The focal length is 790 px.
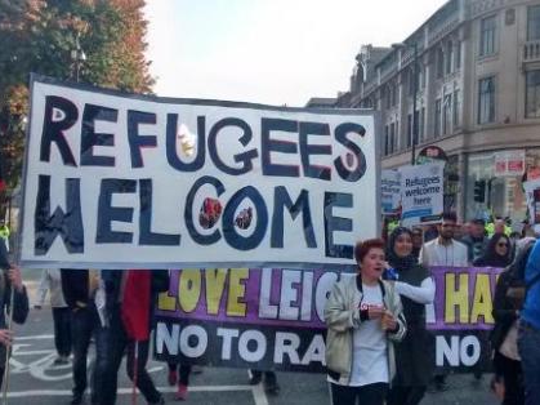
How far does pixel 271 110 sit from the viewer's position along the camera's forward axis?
5.96m

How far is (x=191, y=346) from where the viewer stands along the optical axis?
718 cm

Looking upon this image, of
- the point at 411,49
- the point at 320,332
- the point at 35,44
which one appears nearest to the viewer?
the point at 320,332

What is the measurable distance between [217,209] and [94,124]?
1.06 metres

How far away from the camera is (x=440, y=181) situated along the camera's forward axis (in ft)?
34.8

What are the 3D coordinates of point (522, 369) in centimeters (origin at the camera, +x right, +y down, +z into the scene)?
(174, 115, 549)

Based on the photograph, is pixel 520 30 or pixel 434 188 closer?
pixel 434 188

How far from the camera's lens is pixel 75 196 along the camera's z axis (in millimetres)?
5312

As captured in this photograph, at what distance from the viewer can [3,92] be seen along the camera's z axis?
26.7 meters

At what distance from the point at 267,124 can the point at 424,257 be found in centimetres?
447

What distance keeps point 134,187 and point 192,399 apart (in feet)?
9.66

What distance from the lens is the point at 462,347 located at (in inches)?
312

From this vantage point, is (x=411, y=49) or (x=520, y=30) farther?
(x=411, y=49)

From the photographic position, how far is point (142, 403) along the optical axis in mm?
7438

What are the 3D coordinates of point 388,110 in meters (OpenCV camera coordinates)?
(8.64, -6.72, 57.84)

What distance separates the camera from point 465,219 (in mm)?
39329

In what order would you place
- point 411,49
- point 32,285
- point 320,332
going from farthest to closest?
point 411,49
point 32,285
point 320,332

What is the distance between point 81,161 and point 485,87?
3562 centimetres

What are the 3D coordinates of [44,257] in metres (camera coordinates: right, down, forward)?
(-1.49, 0.36, 5.18)

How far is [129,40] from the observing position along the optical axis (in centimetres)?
3086

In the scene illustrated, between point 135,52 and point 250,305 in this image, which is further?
point 135,52

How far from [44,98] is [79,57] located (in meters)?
21.9

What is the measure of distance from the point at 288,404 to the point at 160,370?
2.01m
